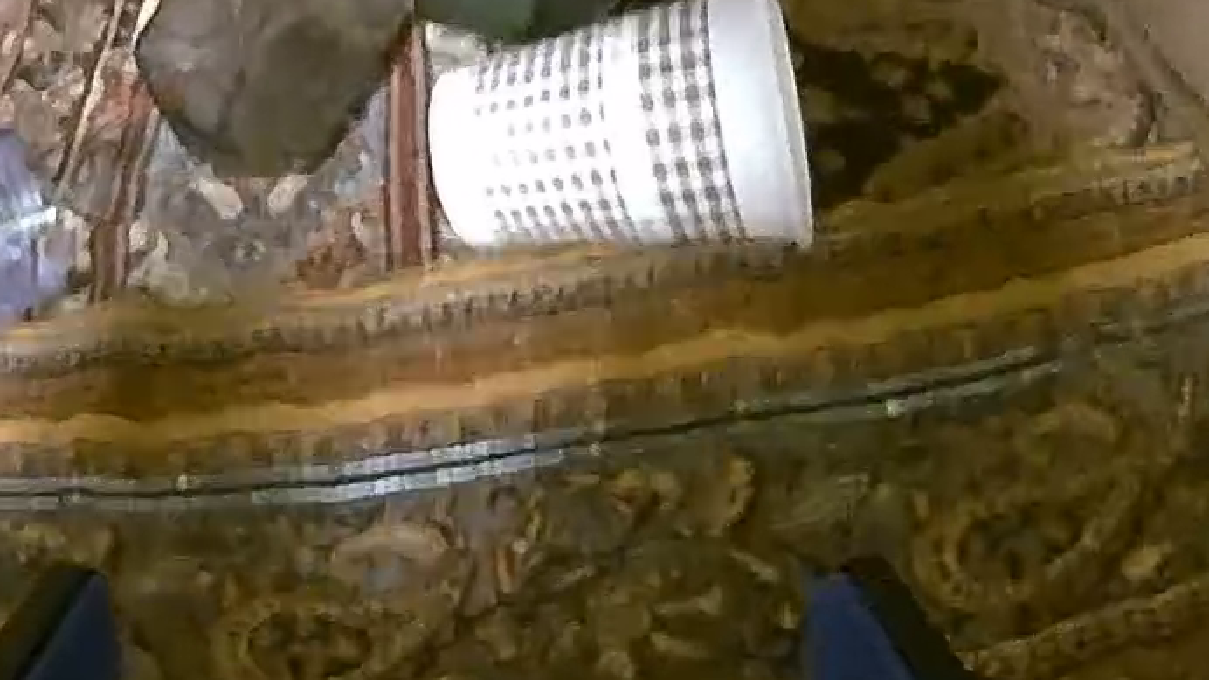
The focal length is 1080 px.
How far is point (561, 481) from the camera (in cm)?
26.6
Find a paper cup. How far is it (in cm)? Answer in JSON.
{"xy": [624, 128], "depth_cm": 26.0}
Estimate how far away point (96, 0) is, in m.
0.463
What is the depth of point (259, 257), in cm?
33.8
